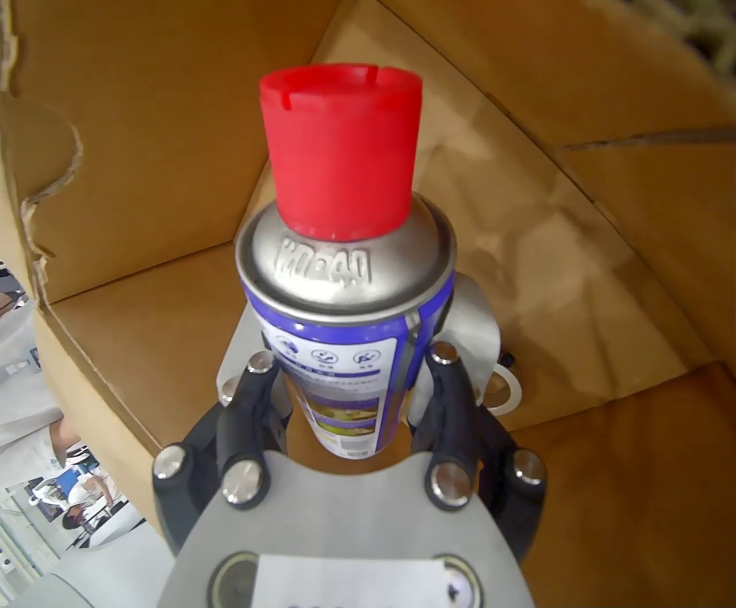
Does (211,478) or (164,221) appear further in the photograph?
(164,221)

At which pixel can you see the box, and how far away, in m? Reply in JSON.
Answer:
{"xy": [132, 150], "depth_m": 0.128}

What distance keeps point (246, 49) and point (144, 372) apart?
0.194 m

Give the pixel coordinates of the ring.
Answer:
[509,393]

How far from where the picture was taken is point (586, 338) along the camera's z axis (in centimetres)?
15.4

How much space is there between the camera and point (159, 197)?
163 mm

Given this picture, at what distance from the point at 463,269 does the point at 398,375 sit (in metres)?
0.116

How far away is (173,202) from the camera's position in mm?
175

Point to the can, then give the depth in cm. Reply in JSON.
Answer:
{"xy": [345, 323], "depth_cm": 6.1}

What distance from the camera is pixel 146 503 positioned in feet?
0.602

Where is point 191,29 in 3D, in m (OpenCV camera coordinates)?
(-0.067, -0.108, 0.104)

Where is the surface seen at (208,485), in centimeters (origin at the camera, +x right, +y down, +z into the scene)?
(-3.7, 5.0, 6.7)

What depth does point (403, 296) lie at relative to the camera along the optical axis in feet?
0.205

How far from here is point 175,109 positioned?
128 millimetres

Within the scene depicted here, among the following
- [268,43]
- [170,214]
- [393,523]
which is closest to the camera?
[393,523]

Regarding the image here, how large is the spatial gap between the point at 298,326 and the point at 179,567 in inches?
1.94

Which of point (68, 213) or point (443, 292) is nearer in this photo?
point (443, 292)

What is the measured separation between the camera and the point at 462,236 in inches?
6.54

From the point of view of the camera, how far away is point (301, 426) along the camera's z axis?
0.673 ft

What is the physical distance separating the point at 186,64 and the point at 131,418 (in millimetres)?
189
